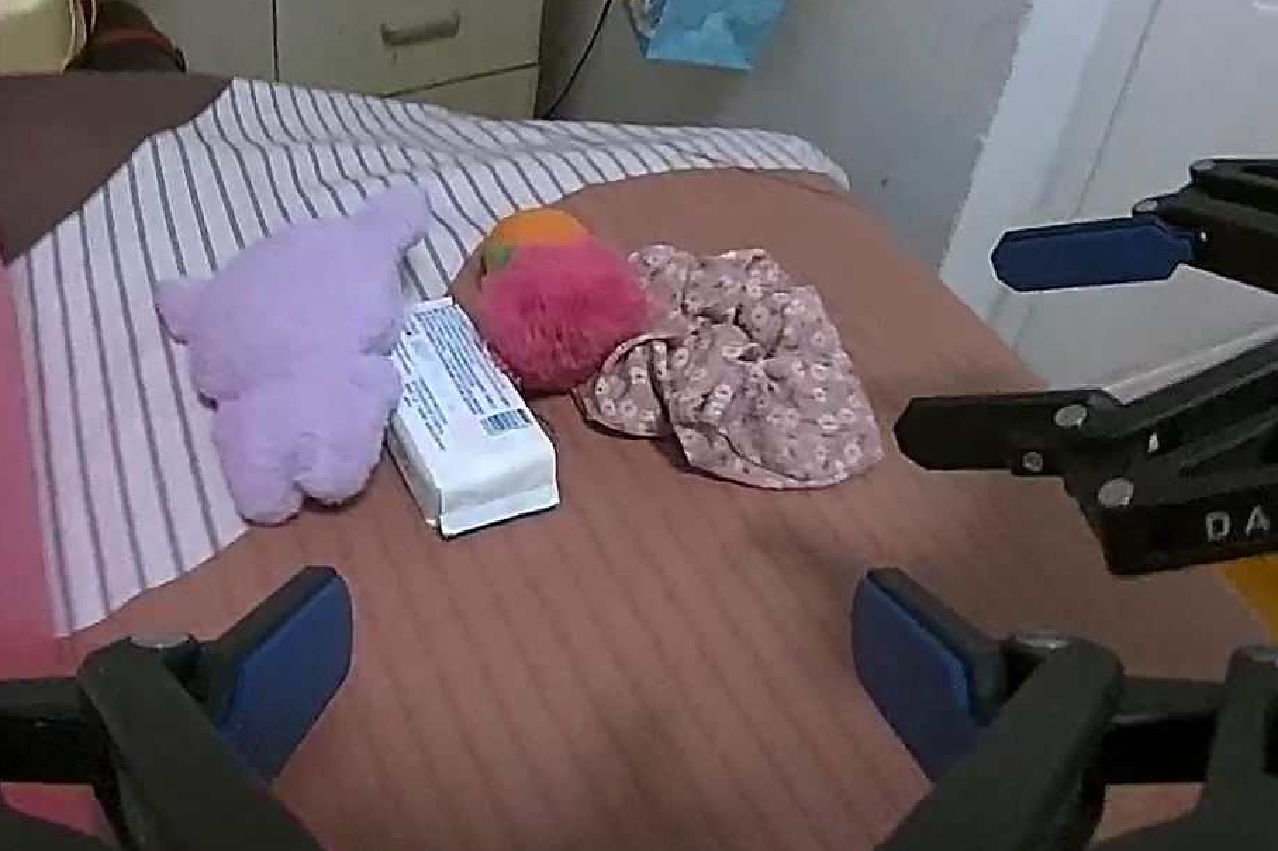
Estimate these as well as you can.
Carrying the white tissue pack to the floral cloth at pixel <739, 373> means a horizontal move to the right in the frame.
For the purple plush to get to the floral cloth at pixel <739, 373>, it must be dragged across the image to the right.
